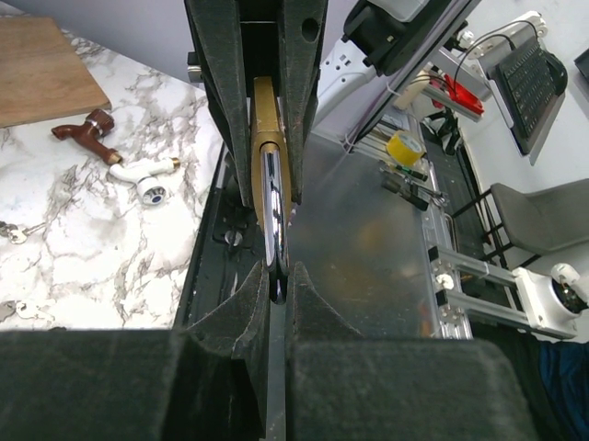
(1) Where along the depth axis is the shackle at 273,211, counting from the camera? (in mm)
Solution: 148 millimeters.
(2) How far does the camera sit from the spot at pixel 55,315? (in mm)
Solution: 447 millimeters.
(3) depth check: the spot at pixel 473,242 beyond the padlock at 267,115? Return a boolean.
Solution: True
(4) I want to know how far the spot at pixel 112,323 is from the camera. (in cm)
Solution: 47.1 centimeters.
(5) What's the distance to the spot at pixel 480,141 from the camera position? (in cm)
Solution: 280.5 centimeters.
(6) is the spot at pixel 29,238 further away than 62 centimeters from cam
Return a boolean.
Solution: False
